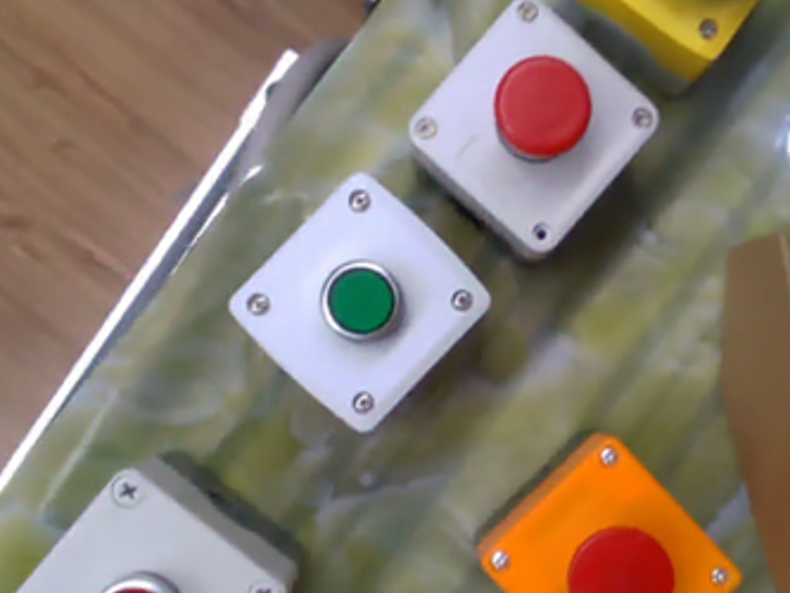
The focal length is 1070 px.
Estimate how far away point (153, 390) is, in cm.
47.8
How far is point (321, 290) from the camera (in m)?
0.41
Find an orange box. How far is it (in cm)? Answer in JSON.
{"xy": [580, 551], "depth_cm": 41.5}
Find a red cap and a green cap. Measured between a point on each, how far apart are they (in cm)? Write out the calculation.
Red cap: at (544, 100), depth ≈ 40.6 cm
Green cap: at (359, 292), depth ≈ 40.2 cm
Gap in the image plane ≈ 10.1 cm
Depth gap = 40.6 - 40.2 = 0.4 cm
Distance = √(gap in the image plane² + depth gap²) = √(10.1² + 0.4²) = 10.1 cm
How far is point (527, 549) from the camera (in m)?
0.43
